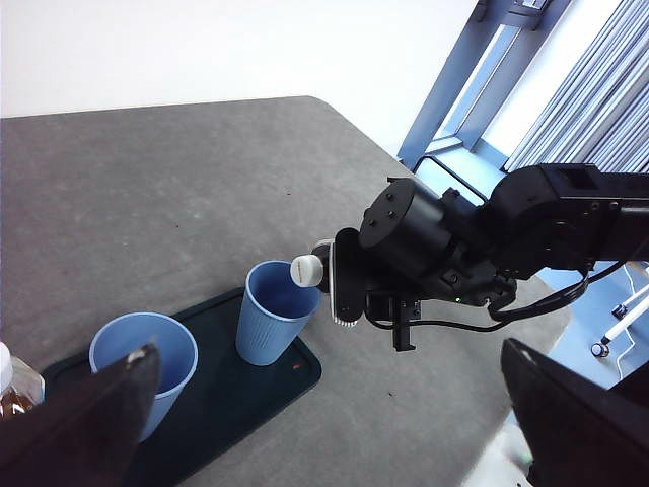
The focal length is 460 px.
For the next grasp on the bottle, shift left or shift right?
Left
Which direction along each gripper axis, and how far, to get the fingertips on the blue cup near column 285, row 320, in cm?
4.9 cm to the left, 16.9 cm down and 31.2 cm forward
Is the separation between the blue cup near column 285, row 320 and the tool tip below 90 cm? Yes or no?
Yes
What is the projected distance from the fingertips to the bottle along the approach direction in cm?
Approx. 12.0 cm
